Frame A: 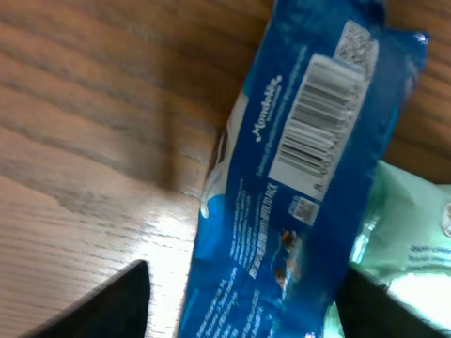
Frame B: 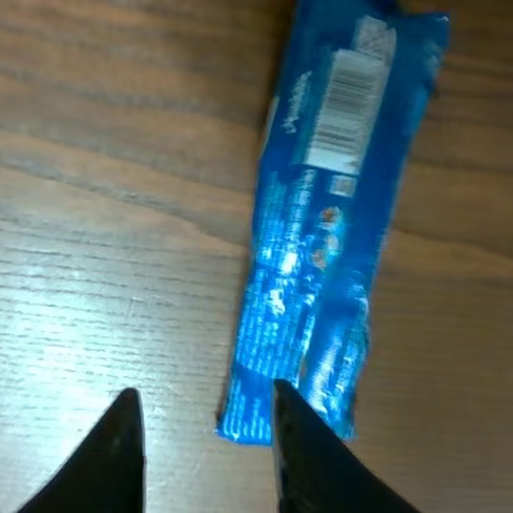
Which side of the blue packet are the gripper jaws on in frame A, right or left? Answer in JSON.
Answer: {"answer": "left"}
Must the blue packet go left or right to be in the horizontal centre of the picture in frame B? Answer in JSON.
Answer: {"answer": "left"}
